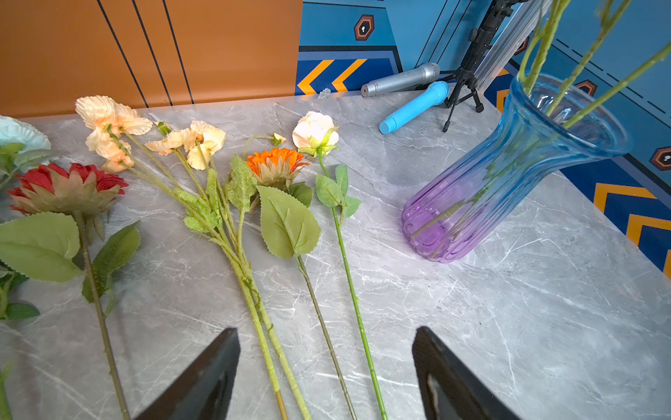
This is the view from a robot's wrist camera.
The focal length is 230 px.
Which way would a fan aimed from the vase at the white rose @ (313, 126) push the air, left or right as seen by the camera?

left

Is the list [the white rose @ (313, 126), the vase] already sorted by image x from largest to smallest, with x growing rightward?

no

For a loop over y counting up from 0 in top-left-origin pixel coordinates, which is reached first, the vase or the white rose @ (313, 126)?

the white rose

